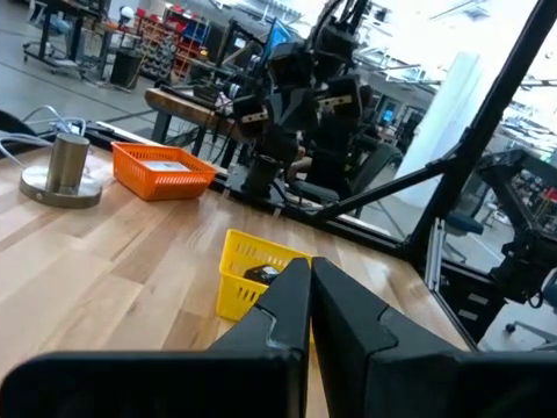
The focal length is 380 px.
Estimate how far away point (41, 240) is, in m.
0.405
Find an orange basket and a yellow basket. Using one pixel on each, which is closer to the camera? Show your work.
Orange basket: pixel (154, 185), depth ≈ 59.0 cm
Yellow basket: pixel (250, 251), depth ≈ 49.1 cm
Compare the depths: 49.1 < 59.0
Closer: yellow basket
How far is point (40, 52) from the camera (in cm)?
465.7
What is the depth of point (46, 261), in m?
0.379
